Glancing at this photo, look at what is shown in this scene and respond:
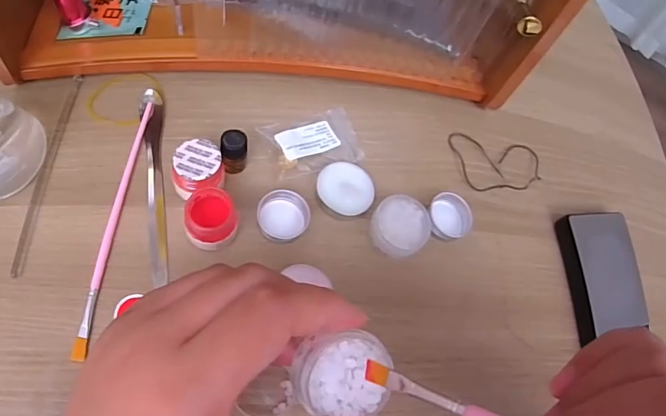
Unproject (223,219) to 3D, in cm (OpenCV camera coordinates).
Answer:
(-5.8, 0.6, 24.3)

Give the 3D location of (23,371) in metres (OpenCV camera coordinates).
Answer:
(-0.168, 0.086, 0.200)

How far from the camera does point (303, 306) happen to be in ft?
0.45

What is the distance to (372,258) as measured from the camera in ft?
0.89

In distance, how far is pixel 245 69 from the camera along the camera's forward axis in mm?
300

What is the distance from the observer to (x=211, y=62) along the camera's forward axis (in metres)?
0.29

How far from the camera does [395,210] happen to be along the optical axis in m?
0.27

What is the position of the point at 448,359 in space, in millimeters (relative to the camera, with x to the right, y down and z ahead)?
(71, 85, 256)

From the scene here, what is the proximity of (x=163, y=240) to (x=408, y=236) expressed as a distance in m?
0.14

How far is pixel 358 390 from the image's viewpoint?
15.0 centimetres

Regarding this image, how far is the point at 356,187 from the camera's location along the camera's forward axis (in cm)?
27.7

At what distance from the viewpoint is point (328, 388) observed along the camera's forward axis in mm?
148

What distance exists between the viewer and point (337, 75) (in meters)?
0.31
